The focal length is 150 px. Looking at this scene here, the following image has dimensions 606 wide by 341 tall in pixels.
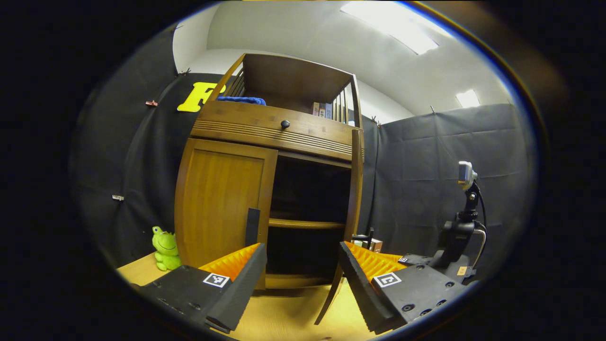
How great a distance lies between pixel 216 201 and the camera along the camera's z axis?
0.349 metres

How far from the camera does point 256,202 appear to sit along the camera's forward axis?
38.1 cm

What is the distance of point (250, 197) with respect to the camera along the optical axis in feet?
1.242

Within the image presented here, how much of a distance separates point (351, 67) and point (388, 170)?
178.2 centimetres

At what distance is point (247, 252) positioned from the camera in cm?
11.7

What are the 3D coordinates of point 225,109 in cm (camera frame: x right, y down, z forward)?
(-23.6, -22.5, 39.5)

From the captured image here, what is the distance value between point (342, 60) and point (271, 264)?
257.2 centimetres

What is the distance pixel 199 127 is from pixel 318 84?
697mm

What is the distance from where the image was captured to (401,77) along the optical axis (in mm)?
1467

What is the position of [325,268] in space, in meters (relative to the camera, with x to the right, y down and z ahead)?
(0.112, 0.484, 0.543)

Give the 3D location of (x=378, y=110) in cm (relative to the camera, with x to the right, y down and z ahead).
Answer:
(108.5, -99.0, 175.6)

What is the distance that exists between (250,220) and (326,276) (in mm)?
442

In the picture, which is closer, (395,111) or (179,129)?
(179,129)

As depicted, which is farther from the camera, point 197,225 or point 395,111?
point 395,111

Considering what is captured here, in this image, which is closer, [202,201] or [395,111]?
[202,201]

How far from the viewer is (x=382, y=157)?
125.7cm

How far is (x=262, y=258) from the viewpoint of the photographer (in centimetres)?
12.7

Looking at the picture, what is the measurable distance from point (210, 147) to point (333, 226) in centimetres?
44.5

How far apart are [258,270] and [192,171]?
1.188 feet

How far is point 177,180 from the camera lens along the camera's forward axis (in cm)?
31.4

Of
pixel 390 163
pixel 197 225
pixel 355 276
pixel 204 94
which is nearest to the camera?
pixel 355 276

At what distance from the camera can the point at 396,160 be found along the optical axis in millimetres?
1117

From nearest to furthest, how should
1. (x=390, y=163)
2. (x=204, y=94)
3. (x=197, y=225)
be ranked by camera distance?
(x=197, y=225) < (x=204, y=94) < (x=390, y=163)
